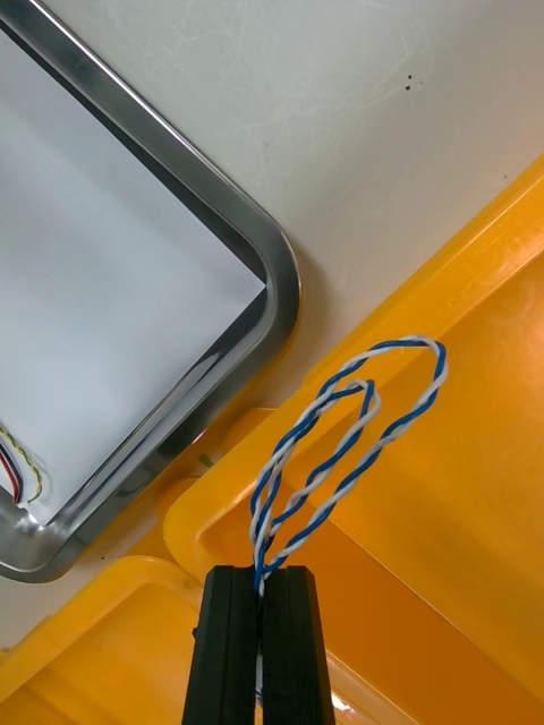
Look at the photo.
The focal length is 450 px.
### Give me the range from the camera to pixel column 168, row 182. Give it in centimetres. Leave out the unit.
18.2

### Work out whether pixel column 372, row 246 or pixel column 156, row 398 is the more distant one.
pixel column 156, row 398

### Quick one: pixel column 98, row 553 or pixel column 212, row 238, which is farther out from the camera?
pixel column 98, row 553

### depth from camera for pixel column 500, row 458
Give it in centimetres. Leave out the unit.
20.4

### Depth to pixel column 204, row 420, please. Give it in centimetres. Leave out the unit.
19.6

